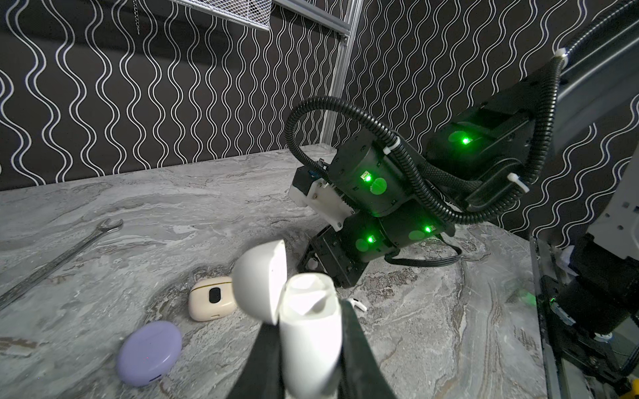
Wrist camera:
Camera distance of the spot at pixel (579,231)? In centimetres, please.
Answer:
Somewhere near 56.9 cm.
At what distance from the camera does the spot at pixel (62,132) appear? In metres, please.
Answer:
Maybe 0.391 m.
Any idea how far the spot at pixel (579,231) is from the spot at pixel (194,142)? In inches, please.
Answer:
roughly 39.0 in
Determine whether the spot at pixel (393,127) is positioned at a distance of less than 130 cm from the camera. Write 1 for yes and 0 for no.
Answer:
1
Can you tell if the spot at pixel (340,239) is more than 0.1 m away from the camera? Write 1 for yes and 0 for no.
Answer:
1
